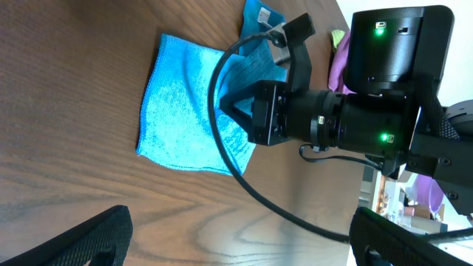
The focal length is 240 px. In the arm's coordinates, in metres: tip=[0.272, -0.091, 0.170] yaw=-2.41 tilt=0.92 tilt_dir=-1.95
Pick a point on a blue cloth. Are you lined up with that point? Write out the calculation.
Blue cloth: at (176, 142)
Spot straight below the gripper: (81, 157)
Error right in the image ≈ 0.096 m
Error up in the image ≈ 0.005 m
Image right, in the arm's axes = (cos(yaw), sin(yaw)) = (cos(-2.41), sin(-2.41)) = (-0.744, -0.668)
Image up, in the arm's axes = (-sin(yaw), cos(yaw)) = (0.668, -0.744)
Move = error right × image right + error up × image up = 0.096 × (-0.744, -0.668) + 0.005 × (0.668, -0.744) = (-0.068, -0.068) m
New position = tip + move = (0.272, -0.091) + (-0.068, -0.068) = (0.204, -0.159) m
Distance to move = √((-0.068)² + (-0.068)²) = 0.096 m
Lined up (within 0.02 m)? 0.096 ≥ 0.02, so no
